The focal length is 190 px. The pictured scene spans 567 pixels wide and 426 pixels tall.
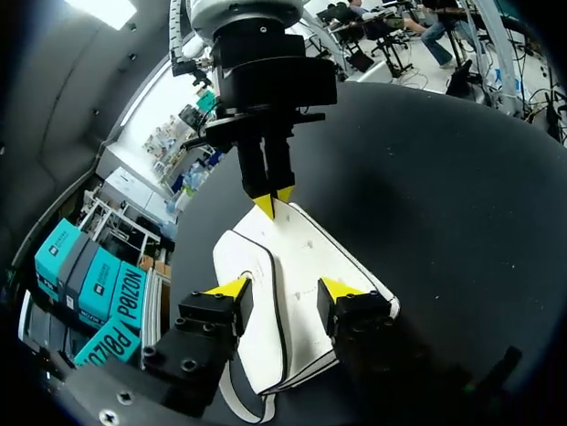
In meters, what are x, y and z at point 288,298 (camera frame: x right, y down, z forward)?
(0.004, 0.070, 0.147)

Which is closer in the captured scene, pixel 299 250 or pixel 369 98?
pixel 299 250

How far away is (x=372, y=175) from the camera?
0.210 m

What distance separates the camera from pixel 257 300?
0.537 ft

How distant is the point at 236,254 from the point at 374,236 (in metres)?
0.157

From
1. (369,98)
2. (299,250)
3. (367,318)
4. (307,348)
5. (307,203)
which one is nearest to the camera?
(367,318)

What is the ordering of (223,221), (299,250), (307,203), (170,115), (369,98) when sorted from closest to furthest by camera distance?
(299,250)
(307,203)
(369,98)
(223,221)
(170,115)

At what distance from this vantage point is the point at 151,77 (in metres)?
2.729

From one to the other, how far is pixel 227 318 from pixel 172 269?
1.806ft

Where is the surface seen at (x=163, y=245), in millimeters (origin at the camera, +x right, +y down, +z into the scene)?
(-2243, 611, 3097)

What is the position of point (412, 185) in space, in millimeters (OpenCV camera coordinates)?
(135, -29, 169)

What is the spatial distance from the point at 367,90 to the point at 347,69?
1.712 meters

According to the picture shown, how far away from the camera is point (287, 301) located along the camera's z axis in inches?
5.75

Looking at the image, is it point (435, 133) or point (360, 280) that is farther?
point (435, 133)

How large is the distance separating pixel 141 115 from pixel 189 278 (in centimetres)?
500.0

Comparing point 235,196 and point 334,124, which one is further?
point 235,196

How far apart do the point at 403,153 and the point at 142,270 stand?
1.150 m

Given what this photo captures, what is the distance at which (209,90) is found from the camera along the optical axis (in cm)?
346.2

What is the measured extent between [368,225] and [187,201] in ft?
13.213

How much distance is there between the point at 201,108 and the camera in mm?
3583

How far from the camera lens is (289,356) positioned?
0.115 metres

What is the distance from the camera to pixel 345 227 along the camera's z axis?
0.665ft

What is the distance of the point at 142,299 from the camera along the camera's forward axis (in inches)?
26.29
